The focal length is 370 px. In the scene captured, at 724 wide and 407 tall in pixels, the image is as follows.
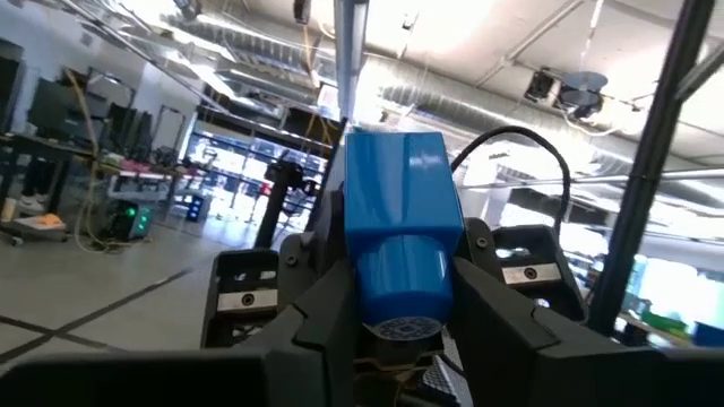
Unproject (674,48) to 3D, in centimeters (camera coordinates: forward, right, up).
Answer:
(59.4, 50.8, 26.1)

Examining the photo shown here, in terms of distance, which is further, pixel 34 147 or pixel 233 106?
pixel 233 106

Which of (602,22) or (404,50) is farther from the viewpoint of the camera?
(404,50)

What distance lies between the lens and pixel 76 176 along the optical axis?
3.764m

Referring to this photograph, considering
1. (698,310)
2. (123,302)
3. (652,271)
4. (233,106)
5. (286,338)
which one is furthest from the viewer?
(233,106)

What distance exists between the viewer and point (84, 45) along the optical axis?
177.62 inches

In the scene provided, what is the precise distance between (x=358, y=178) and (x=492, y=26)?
3697mm

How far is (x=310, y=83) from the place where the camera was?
4.902 metres

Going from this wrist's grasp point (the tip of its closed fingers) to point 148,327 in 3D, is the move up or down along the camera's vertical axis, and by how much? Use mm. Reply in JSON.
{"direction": "down", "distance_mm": 828}

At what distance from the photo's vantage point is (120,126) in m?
4.348

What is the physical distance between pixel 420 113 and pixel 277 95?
2.082 meters

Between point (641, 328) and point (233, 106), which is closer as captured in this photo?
point (641, 328)

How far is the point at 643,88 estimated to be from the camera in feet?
11.163

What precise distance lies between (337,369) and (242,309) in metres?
0.120

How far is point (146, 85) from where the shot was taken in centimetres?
505.0

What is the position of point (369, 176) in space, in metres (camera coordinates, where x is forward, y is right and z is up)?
(0.106, 0.001, 0.009)

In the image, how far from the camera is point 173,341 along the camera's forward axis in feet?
8.142

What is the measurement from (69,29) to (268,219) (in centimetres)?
519.4

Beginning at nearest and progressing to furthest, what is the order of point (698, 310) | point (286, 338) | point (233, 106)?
point (286, 338) → point (698, 310) → point (233, 106)

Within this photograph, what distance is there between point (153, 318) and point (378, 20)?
10.772 ft

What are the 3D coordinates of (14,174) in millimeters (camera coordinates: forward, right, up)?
(3277, -3171, 294)

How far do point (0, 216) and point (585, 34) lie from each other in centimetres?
525.1

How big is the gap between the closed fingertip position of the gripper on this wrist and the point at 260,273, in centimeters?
11.6

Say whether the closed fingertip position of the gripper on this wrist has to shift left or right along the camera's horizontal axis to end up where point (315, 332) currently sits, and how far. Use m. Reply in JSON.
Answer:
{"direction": "left", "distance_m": 0.019}

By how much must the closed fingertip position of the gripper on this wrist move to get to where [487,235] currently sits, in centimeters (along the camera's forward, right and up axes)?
(7.4, 5.1, 0.5)

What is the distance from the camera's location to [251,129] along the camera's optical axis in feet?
17.520

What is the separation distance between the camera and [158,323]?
2646 millimetres
